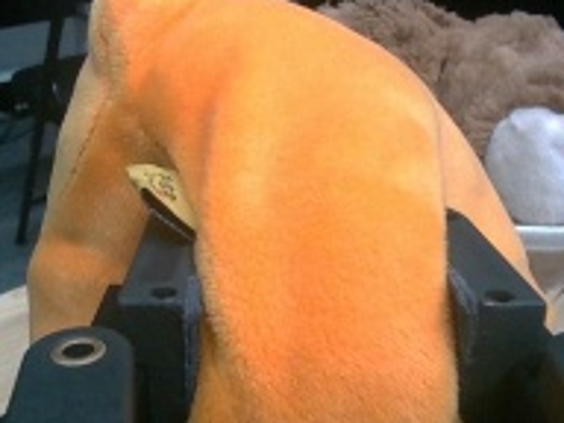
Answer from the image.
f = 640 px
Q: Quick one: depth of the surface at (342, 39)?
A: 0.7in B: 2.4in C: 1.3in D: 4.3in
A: D: 4.3in
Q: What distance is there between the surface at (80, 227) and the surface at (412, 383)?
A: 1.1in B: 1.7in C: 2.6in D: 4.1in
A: C: 2.6in
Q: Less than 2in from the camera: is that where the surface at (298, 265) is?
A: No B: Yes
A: A: No
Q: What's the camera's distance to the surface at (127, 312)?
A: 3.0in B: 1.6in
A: A: 3.0in
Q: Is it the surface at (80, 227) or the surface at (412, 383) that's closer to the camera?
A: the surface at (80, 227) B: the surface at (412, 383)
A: B: the surface at (412, 383)
